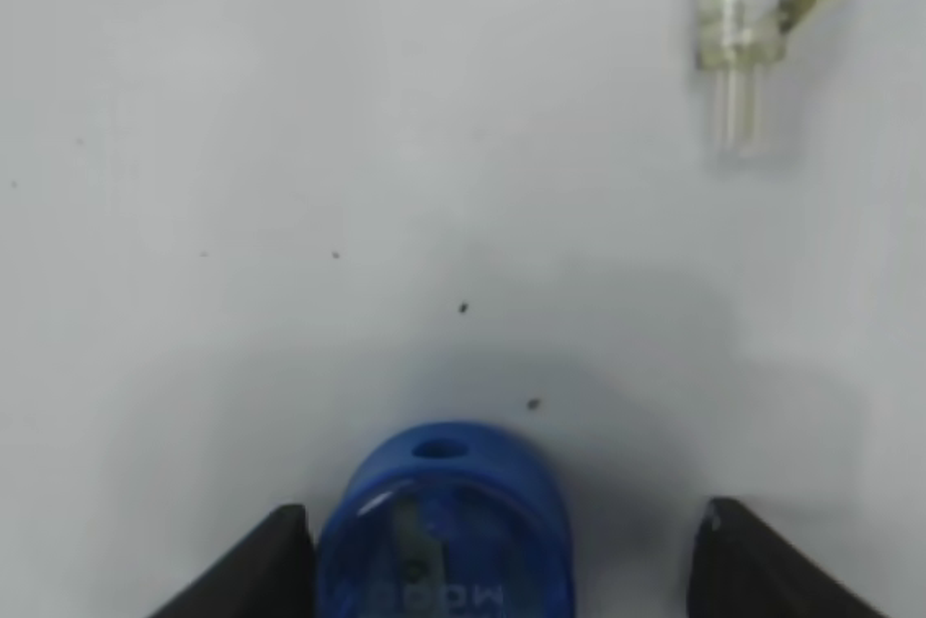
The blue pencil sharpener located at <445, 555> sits 1.6 cm from the gripper's fingertips.
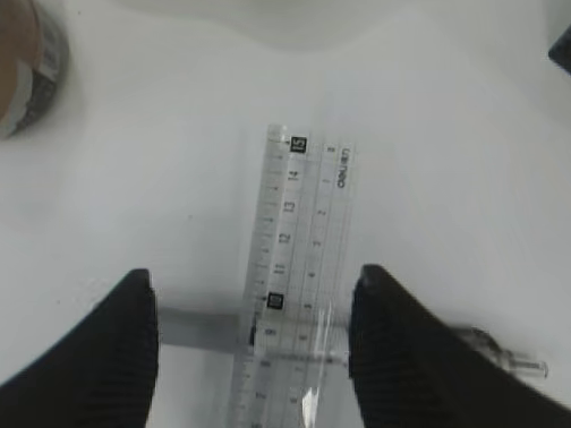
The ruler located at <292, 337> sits 6.7 cm from the gripper's fingertips.
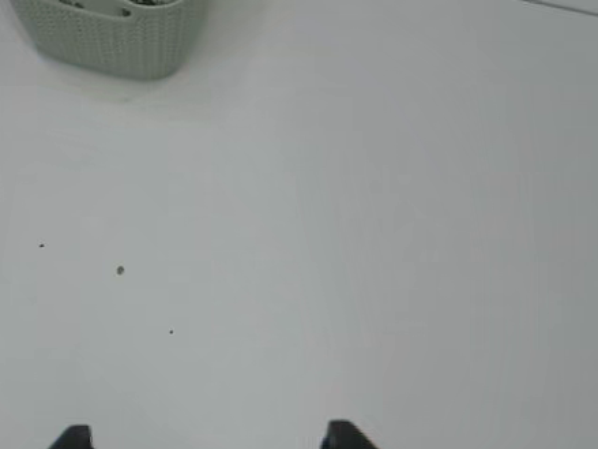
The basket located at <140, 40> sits 41.8 cm from the gripper's fingertips.
